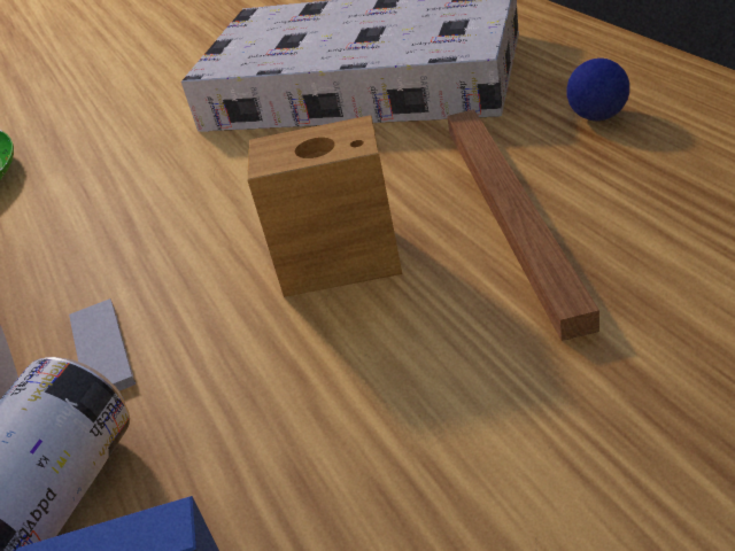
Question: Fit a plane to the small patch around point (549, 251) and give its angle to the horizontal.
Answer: 0 degrees.

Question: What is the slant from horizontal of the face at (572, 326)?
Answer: 90 degrees.

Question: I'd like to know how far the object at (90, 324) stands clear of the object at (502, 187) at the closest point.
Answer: 21.0 cm.

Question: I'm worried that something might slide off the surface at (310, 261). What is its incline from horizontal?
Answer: 90 degrees.

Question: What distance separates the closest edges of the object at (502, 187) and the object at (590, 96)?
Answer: 5.7 cm.

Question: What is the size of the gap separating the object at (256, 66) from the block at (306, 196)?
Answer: 13.2 cm.

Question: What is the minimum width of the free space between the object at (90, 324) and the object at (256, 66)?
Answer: 20.3 cm.

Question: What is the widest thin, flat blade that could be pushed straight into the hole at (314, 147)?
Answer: 2.1 cm.

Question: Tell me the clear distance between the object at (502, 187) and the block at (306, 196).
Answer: 5.8 cm.

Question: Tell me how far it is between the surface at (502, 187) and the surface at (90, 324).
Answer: 24.6 cm.

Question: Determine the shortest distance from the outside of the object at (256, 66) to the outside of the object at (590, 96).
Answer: 4.5 cm.

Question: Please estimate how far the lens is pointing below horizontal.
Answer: 37 degrees.

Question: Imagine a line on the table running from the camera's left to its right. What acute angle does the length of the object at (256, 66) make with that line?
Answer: 13 degrees.

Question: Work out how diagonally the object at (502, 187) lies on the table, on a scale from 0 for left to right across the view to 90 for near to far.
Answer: 80 degrees.

